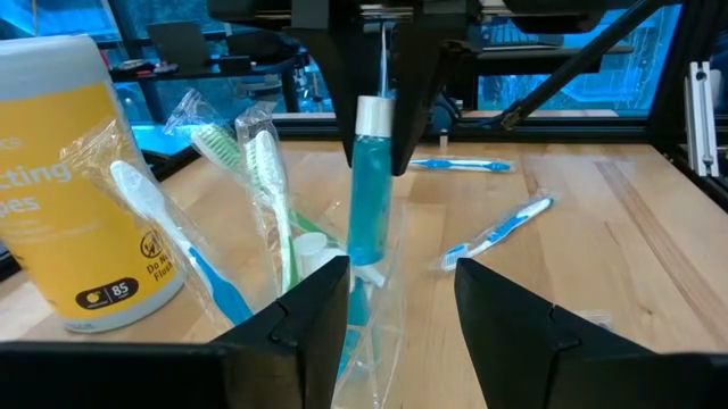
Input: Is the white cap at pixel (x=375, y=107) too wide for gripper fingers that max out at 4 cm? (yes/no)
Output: No.
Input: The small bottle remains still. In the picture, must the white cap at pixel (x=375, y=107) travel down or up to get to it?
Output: down
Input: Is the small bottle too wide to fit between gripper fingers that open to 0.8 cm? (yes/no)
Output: Yes.
